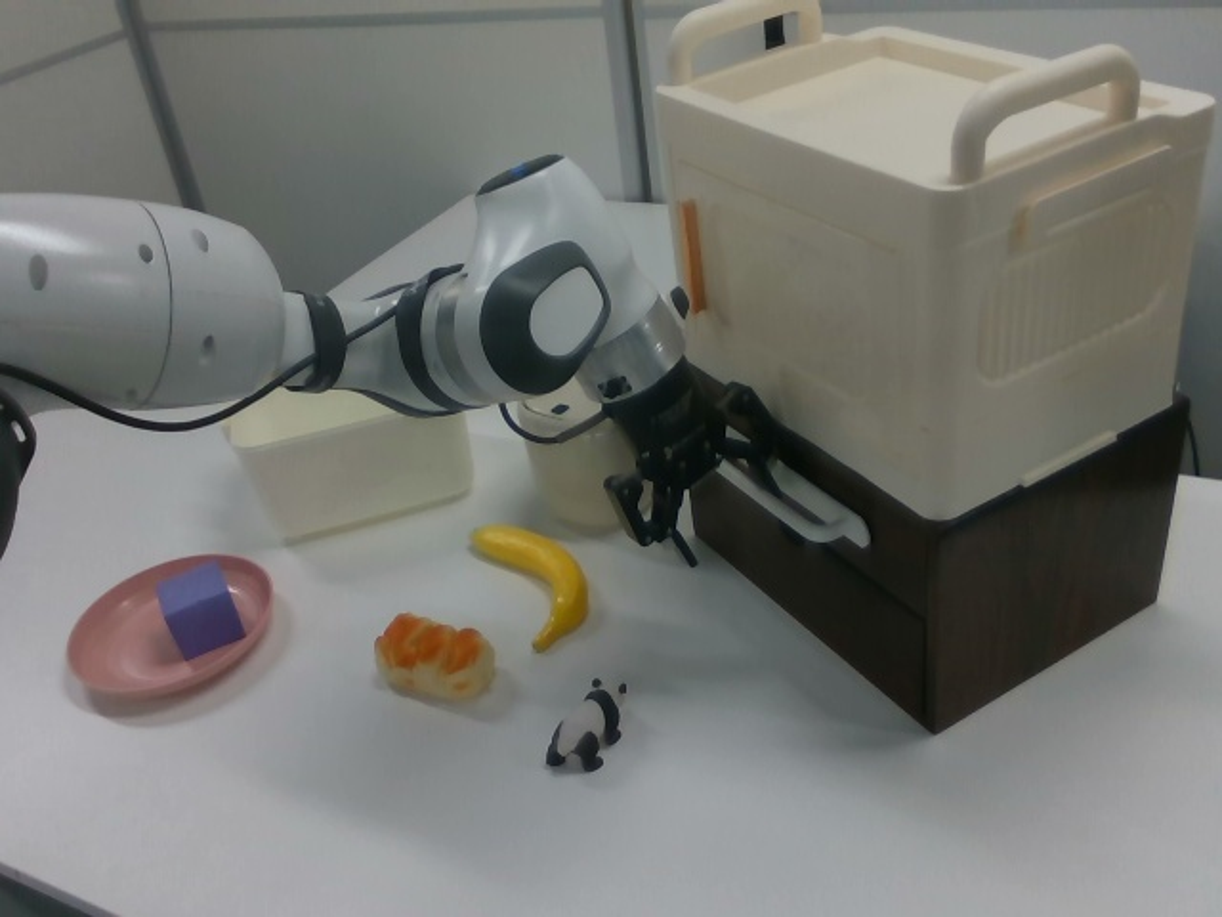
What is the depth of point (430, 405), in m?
0.832
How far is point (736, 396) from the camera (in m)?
0.927
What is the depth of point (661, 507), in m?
0.929
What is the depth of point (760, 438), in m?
0.952
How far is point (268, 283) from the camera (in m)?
0.619
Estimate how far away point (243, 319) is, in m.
0.601
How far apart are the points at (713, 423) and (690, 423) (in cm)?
4.4
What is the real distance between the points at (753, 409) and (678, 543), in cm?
12.3
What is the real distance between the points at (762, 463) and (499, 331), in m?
0.295
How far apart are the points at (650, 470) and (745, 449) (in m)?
0.083
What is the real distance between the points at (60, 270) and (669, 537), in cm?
51.4
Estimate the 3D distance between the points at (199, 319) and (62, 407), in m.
0.081
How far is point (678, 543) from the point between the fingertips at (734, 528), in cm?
5.8
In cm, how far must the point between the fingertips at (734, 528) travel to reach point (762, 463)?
6.1
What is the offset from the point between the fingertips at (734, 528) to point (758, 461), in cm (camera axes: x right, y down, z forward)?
1.8, -5.6, -2.1
